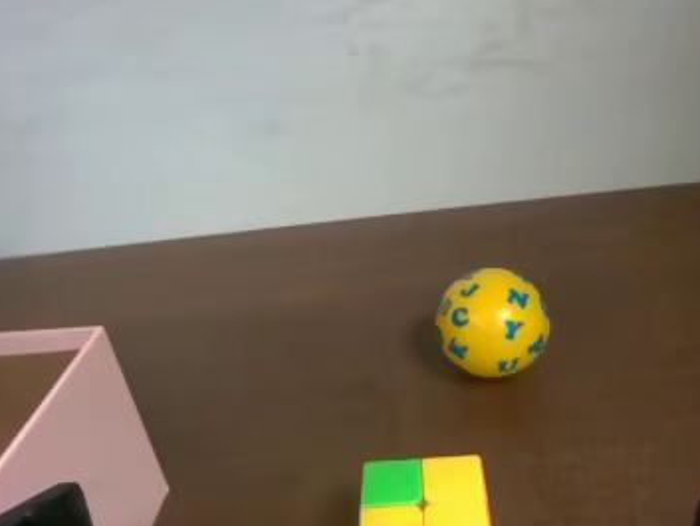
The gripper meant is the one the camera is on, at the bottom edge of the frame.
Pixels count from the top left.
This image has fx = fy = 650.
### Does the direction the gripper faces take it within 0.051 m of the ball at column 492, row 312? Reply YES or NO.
NO

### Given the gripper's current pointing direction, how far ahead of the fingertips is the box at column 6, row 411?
0.176 m

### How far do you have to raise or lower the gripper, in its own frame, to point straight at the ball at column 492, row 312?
0.091 m down

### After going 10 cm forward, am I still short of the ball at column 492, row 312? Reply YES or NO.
YES

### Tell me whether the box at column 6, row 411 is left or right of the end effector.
left

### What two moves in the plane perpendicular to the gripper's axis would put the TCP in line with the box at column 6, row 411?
0.187 m left / 0.109 m down

